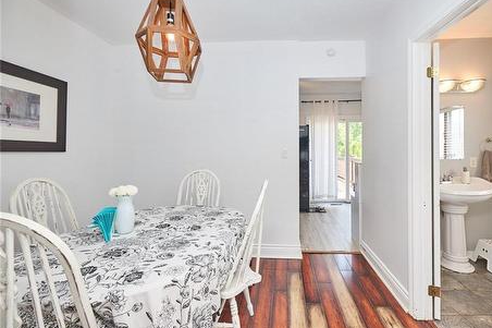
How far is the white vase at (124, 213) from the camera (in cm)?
138.9
